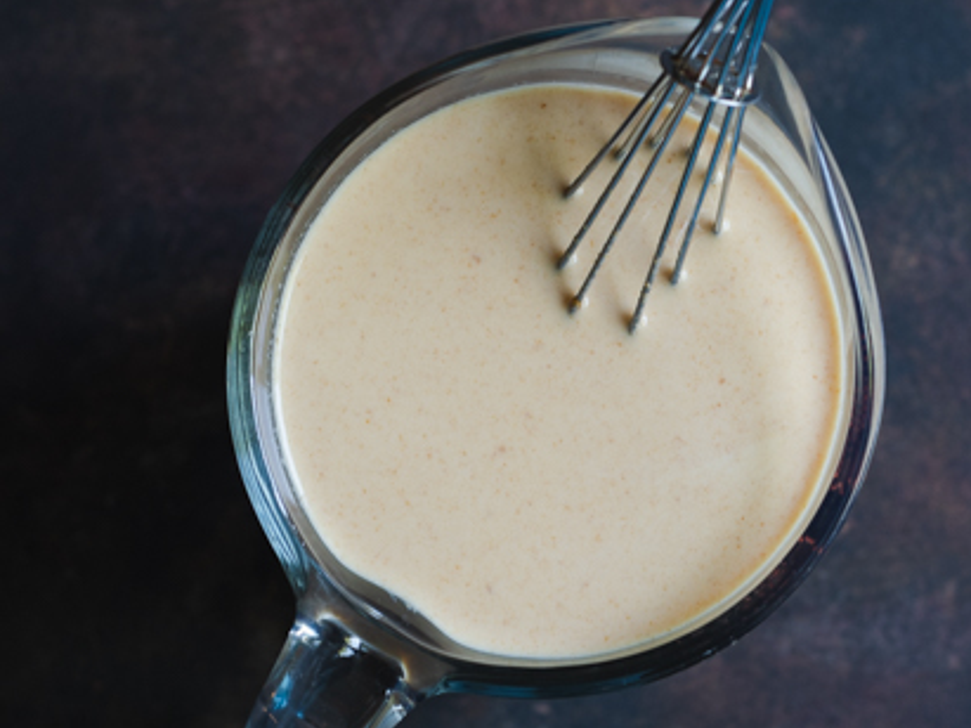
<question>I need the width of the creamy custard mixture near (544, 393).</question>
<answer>About 11.9 centimeters</answer>
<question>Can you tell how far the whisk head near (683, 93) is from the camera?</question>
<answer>About 30.6 centimeters</answer>
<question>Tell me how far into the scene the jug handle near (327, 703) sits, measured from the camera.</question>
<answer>About 31.9 centimeters</answer>
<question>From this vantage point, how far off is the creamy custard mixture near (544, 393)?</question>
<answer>About 31.4 centimeters</answer>
